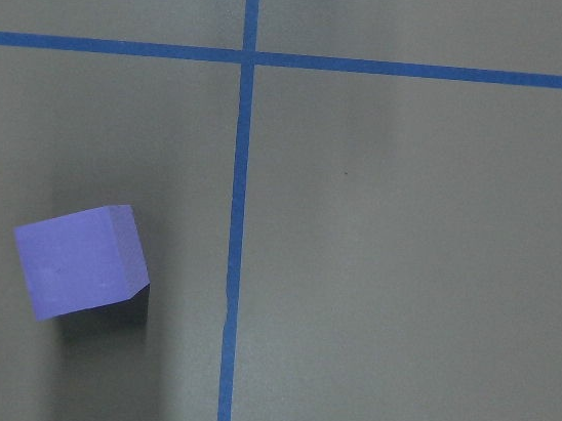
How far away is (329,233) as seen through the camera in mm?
368

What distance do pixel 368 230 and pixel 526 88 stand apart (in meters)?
0.170

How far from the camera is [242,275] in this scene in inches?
14.32

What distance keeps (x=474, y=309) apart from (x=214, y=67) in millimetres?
277

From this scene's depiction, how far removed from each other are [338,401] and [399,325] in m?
0.075

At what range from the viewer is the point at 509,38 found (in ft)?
1.234

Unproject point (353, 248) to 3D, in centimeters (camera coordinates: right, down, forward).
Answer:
(5.6, 2.9, 37.0)

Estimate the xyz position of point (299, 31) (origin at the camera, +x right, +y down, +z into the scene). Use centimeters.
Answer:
(1.5, -13.9, 36.2)

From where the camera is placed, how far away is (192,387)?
0.363 m

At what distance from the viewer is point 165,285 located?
35.9 centimetres

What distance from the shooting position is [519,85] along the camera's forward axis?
0.378 m

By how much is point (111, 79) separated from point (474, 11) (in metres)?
0.287

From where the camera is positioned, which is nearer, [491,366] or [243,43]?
[243,43]

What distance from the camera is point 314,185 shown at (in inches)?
14.42

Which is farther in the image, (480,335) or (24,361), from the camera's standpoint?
(480,335)

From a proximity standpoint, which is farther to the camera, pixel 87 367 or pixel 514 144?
pixel 514 144

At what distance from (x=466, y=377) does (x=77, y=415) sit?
0.988 ft

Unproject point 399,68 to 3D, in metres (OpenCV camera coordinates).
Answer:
(0.092, -0.111, 0.369)

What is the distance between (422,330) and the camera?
1.237ft

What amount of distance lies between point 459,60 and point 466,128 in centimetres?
5.3

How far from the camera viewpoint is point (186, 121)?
14.03 inches
